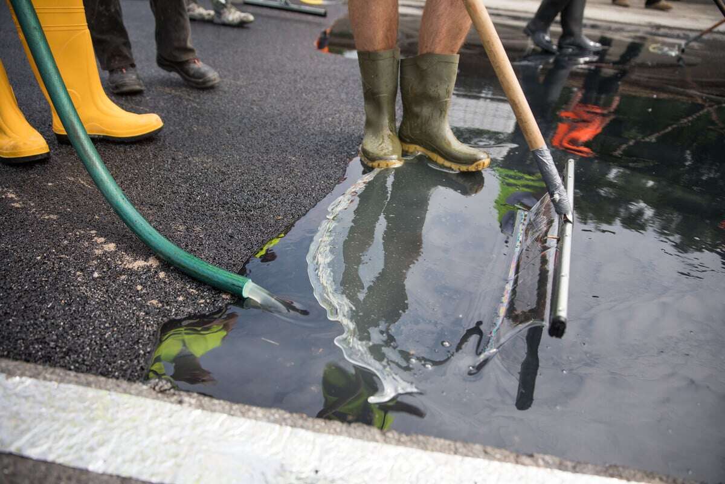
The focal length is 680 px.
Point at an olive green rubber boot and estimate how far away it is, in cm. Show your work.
Position in the image: (380, 108)
Edge pixels: (379, 53), (380, 167)
Apparent size = sqrt((380 - 379)^2 + (167 - 53)^2) = 114 px
Actual size: about 28.0 cm
Distance from the camera = focal length * actual size / apparent size = 680 * 28.0 / 114 = 167.0 cm
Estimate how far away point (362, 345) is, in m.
1.077
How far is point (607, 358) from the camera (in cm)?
109.4
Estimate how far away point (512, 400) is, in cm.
100.7
